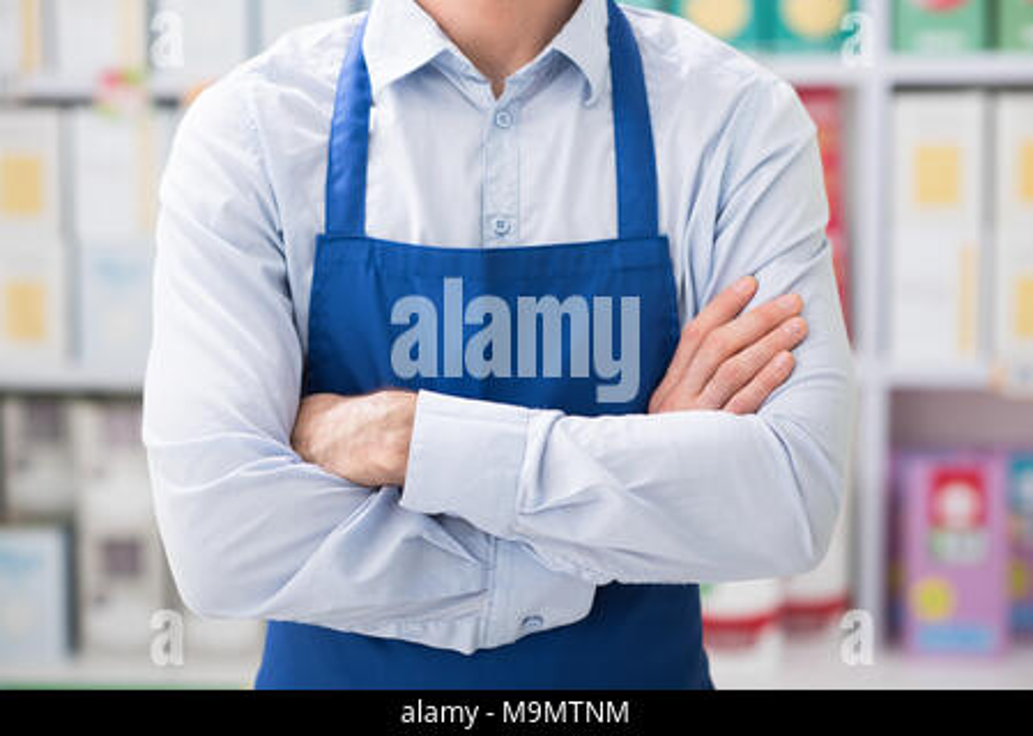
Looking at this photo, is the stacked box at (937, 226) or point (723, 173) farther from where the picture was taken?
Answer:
stacked box at (937, 226)
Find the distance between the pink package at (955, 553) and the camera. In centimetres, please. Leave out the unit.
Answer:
217.4
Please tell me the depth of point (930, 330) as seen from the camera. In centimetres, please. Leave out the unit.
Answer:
217.9
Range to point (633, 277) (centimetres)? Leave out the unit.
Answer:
141.2
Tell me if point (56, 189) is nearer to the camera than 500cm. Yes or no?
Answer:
yes
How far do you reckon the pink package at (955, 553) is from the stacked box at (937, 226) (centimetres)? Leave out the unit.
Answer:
34.5
